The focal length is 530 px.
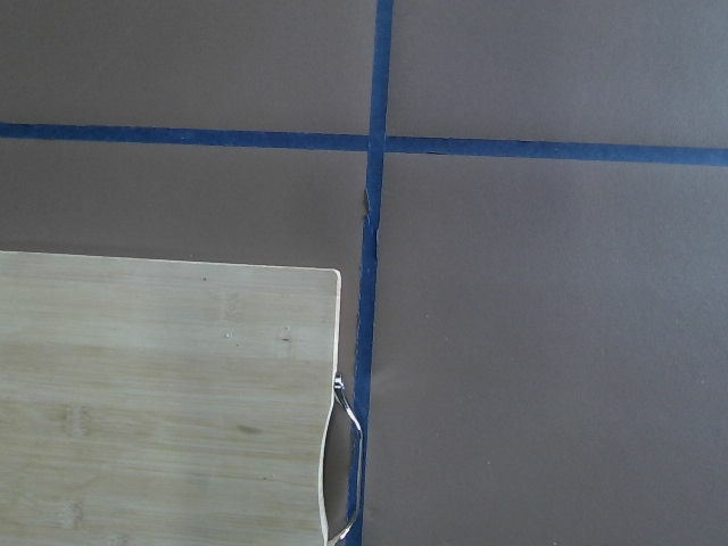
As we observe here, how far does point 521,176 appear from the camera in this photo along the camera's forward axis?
325 millimetres

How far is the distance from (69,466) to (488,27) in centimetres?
37.7

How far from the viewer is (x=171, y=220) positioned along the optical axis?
0.338 metres

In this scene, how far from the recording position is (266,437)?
12.57 inches

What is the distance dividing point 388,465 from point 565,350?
5.16 inches

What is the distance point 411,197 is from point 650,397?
191mm

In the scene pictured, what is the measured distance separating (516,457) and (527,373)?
5.2cm

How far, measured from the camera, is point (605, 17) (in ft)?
1.057

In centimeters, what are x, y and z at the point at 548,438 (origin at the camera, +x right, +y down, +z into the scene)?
(11.3, 10.3, 32.4)

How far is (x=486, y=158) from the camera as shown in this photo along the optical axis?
0.327m

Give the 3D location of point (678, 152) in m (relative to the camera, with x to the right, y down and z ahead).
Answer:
(0.191, -0.072, 0.320)

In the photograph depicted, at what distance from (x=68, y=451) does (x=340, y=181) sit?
0.781 ft

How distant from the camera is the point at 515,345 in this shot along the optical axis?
0.325 m

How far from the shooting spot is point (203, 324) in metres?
0.323

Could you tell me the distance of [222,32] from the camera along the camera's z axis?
13.27 inches

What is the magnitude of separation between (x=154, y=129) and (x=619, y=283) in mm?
309

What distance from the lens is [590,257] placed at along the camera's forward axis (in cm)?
32.3

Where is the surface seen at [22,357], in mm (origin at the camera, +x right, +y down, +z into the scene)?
(-215, 54, 328)
